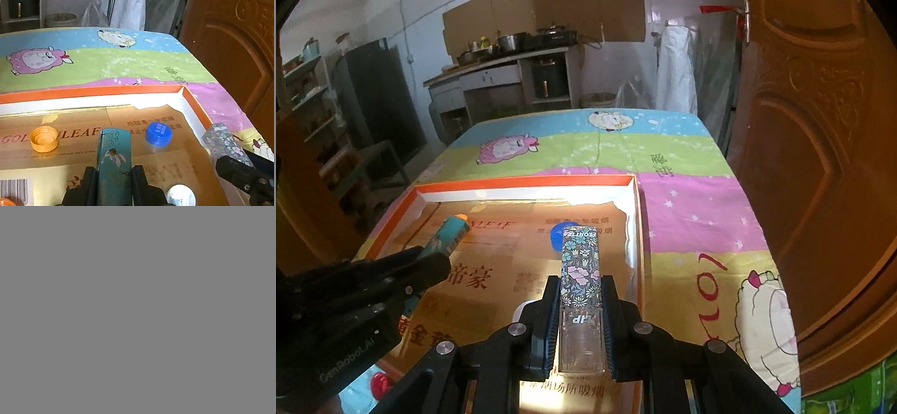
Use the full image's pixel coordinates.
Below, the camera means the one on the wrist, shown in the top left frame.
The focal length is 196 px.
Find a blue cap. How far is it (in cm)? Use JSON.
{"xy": [159, 133], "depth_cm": 21.4}
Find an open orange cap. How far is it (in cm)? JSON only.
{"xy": [43, 138], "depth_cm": 19.3}
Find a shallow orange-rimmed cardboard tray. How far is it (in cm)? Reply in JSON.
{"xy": [72, 91], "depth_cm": 22.7}
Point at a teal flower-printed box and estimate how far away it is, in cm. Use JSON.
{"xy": [114, 178], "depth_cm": 11.4}
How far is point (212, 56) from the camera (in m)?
0.733
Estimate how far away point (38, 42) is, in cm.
38.3
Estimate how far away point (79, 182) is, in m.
0.172
